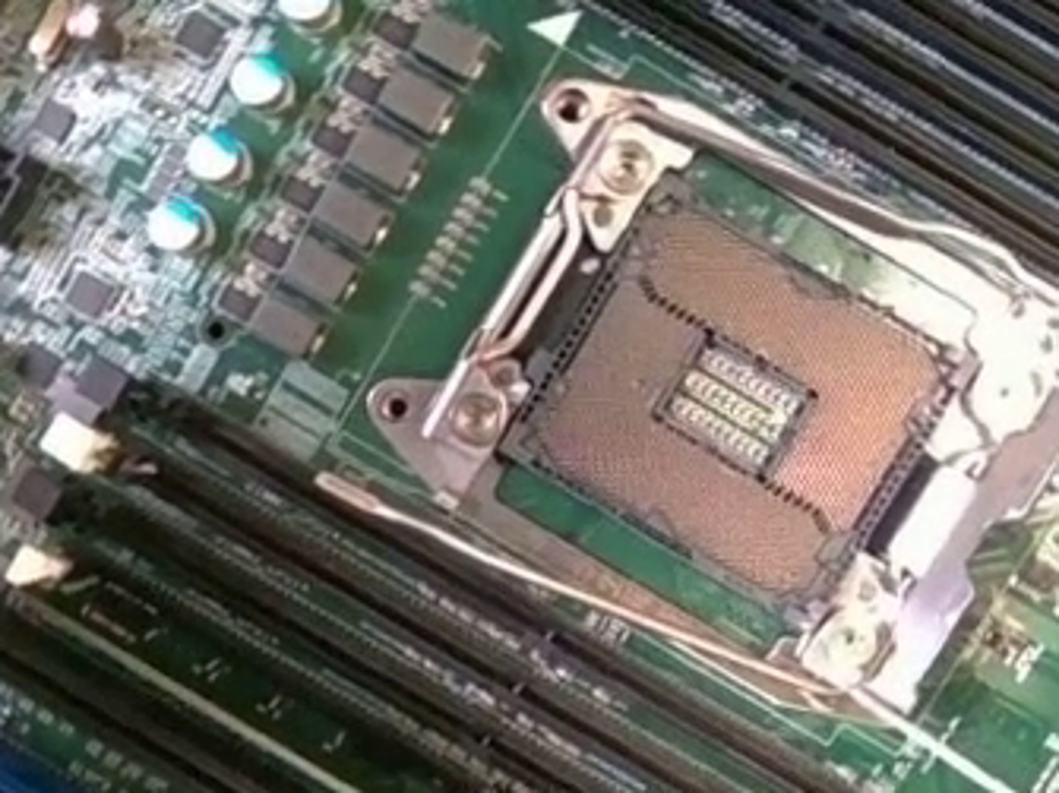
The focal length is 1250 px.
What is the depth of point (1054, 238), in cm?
19.3
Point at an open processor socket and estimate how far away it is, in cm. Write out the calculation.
Position in the image: (738, 387)
Opposite edges: (510, 279), (1020, 516)
Span in pixels = sqrt((1020 - 510)^2 + (516 - 279)^2) = 562 px
Physical span ≈ 8.7 cm
Distance from the camera = focal length * physical span / span in pixels = 1250 * 8.7 / 562 = 19.4 cm
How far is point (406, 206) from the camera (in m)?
0.203
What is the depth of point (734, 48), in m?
0.194
